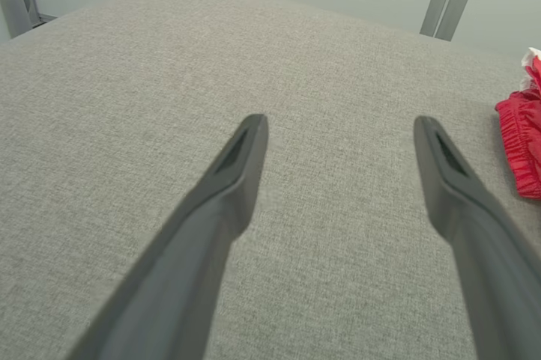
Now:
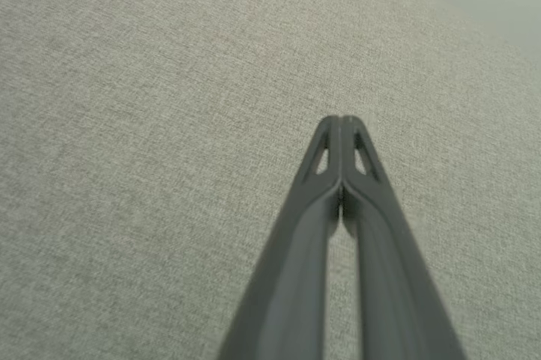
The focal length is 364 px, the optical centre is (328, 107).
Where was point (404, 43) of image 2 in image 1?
[420, 91]
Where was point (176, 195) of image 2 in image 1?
[243, 236]
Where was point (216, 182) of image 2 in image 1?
[272, 223]
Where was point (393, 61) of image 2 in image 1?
[411, 108]
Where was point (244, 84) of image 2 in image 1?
[287, 145]
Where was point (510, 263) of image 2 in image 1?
hidden
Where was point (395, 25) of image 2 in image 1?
[411, 77]
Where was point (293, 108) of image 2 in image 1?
[327, 159]
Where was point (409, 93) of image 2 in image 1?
hidden
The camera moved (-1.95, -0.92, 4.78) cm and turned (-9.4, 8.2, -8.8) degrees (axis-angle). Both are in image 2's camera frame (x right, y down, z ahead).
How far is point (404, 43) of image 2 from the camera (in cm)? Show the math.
Match in image 1: (420, 91)
Lens distortion: small
Without the rotation = (420, 91) rotated by (9.4, -8.2, 8.8) degrees = (373, 42)
Disparity in x = 373 − 404 = -31 px
Pixels from centre = 373 − 328 = 45 px
Depth = (focal length × move right − pixels from centre × move ahead) ÷ disparity = (364 × (-1.95) − 45 × 4.78) ÷ (-31) = (-709.8 − 215.1) ÷ (-31) = -924.9 ÷ (-31) = 29.8 cm
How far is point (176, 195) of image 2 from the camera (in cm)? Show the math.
Match in image 1: (243, 236)
Lens distortion: small
Without the rotation = (243, 236) rotated by (9.4, -8.2, 8.8) degrees = (176, 158)
Disparity in y = 158 − 195 = -37 px
Pixels from centre = 158 − 107 = 51 px
Depth = (focal length × move down − pixels from centre × move ahead) ÷ disparity = (364 × (-0.92) − 51 × 4.78) ÷ (-37) = (-334.88 − 243.78) ÷ (-37) = -578.66 ÷ (-37) = 15.6 cm
